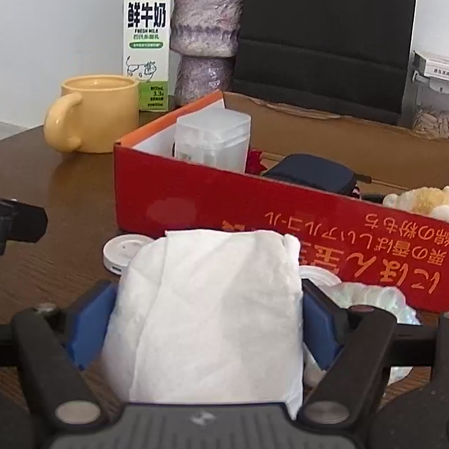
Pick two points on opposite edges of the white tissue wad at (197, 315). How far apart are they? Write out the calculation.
Real size: about 5.6 cm
Endpoints: (114, 308), (301, 325)
Size in pixels = sqrt((301 - 114)^2 + (325 - 308)^2) = 188 px
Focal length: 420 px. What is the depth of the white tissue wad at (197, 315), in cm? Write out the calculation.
Distance = focal length * real size / size in pixels = 420 * 5.6 / 188 = 12.5 cm
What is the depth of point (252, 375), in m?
0.105
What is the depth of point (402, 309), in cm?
18.2
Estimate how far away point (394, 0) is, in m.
0.487
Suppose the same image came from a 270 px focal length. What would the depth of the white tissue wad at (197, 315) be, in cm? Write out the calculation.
Distance = focal length * real size / size in pixels = 270 * 5.6 / 188 = 8.0 cm
